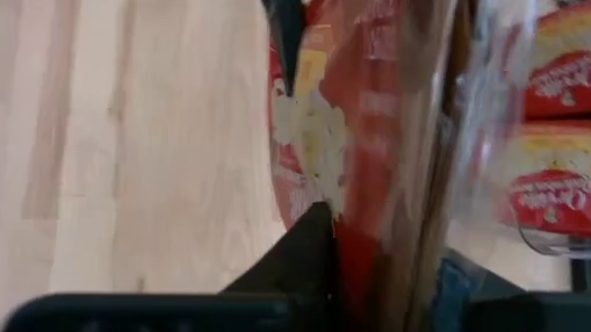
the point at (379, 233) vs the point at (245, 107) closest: The point at (379, 233)
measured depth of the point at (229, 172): 360 mm
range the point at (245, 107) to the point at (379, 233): 308 mm
